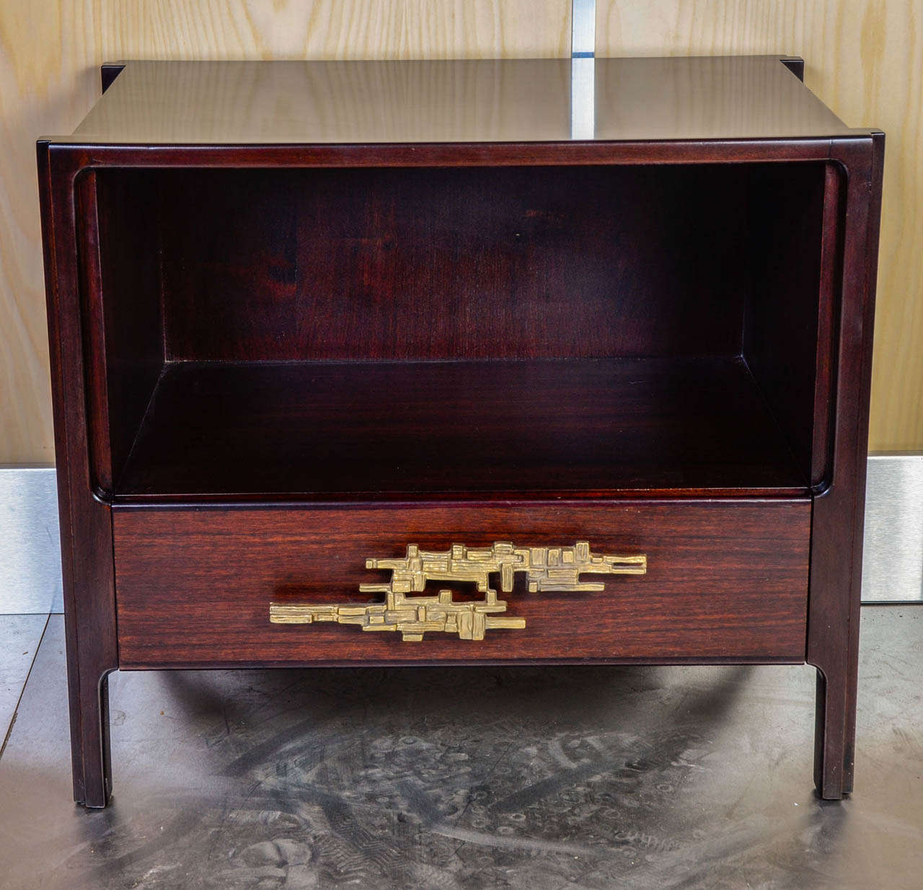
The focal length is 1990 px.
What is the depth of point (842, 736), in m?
1.430
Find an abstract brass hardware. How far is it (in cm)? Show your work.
Location: (461, 569)
Edge pixels: (272, 622), (646, 557)
Apparent size = √((646 − 272)² + (622 − 557)²) = 380 px
Actual size ≈ 26.2 cm
Depth = focal length × actual size / apparent size = 1990 × 26.2 / 380 = 137.2 cm
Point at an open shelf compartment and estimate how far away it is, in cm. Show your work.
Location: (458, 329)
Edge pixels: (99, 340), (813, 329)
Apparent size = √((813 − 99)² + (340 − 329)²) = 714 px
Actual size ≈ 57.9 cm
Depth = focal length × actual size / apparent size = 1990 × 57.9 / 714 = 161.4 cm
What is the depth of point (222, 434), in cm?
147.5
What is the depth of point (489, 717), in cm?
155.4
